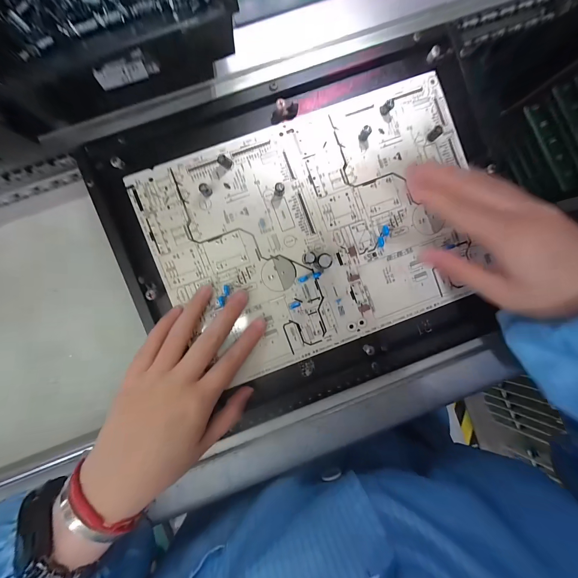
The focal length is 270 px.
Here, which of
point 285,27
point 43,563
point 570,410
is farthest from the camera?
point 285,27

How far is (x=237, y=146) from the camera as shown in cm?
23.2

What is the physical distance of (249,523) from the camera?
202 mm

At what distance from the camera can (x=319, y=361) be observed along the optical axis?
247 millimetres

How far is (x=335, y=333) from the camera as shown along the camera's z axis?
0.240 meters

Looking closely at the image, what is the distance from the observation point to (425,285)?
0.799 ft

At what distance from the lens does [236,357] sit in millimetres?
214

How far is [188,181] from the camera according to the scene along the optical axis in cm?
22.9

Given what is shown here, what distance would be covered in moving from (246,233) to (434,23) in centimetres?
24.3

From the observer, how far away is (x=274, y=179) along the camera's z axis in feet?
0.766

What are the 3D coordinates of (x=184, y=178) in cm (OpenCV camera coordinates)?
(-8.9, -9.4, 22.9)

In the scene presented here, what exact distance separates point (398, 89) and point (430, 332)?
0.218 meters

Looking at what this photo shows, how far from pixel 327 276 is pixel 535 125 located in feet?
1.432

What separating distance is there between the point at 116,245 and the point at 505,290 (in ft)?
0.935

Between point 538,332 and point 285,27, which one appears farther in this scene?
point 285,27

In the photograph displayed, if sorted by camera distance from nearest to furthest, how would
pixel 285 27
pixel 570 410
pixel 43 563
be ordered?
pixel 43 563, pixel 570 410, pixel 285 27

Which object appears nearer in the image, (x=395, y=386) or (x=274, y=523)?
(x=274, y=523)

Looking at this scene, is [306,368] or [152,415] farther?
[306,368]

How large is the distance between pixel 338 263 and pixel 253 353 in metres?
0.108

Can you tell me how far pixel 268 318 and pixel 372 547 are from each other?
0.168 m

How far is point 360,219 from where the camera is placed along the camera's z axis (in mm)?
238

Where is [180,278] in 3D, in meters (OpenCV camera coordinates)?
(-0.092, -0.009, 0.230)

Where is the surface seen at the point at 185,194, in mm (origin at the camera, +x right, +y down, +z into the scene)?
(-88, -80, 229)
